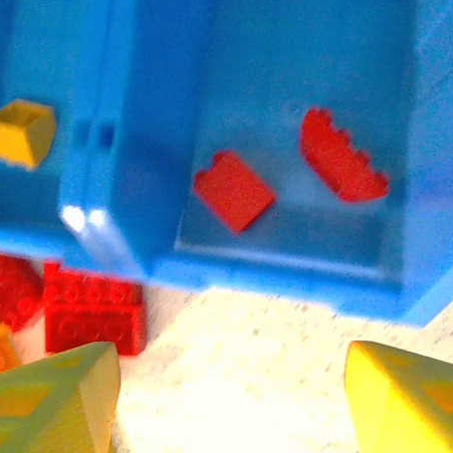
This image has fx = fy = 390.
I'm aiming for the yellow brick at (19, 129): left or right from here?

I'm going with left.

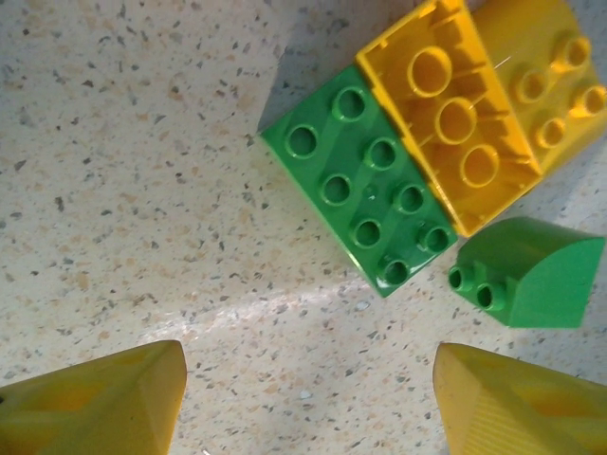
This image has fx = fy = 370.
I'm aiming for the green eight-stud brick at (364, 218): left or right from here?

I'm going with right.

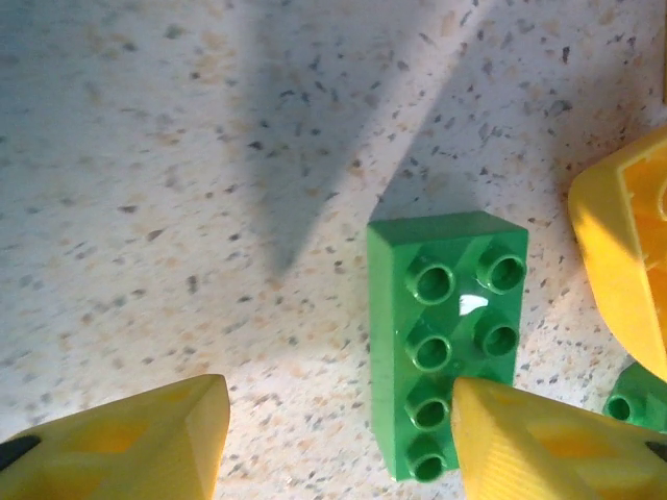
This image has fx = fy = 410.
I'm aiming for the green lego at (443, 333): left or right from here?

I'm going with right.

